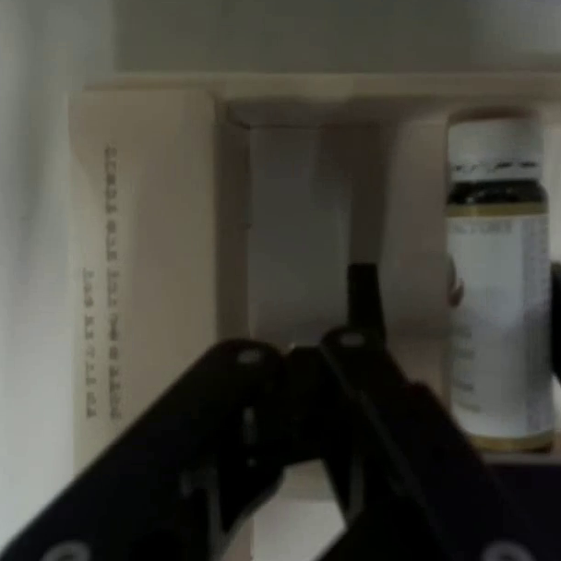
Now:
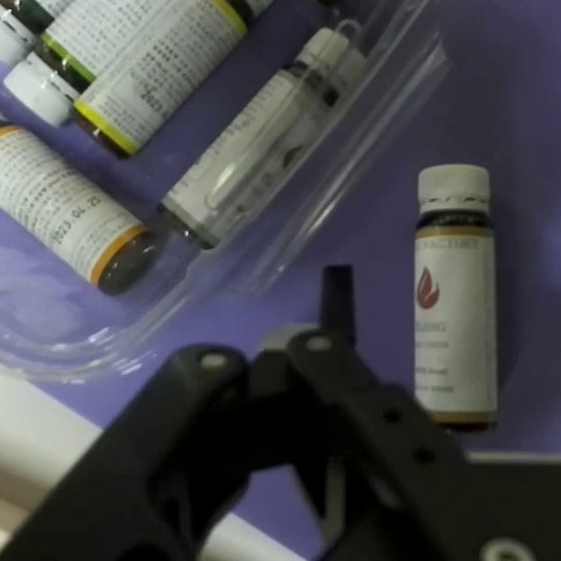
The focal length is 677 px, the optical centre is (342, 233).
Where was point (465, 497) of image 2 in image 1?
on the gripper
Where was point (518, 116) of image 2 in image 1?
out of view
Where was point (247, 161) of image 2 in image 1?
out of view
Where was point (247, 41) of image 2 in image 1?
out of view
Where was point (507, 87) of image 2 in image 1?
out of view
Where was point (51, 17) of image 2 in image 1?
out of view
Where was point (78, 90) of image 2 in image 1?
out of view
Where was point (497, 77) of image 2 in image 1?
out of view
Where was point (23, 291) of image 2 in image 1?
out of view
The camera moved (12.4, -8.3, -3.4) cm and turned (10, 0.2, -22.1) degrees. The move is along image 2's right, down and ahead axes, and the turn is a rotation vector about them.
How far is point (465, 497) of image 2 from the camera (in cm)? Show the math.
Same point in image 1: it moves with the camera, so can't triangulate
Depth ≈ 7.8 cm
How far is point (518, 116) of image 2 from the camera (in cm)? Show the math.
Same point in image 1: out of view, so can't triangulate
Depth ≈ 22.8 cm
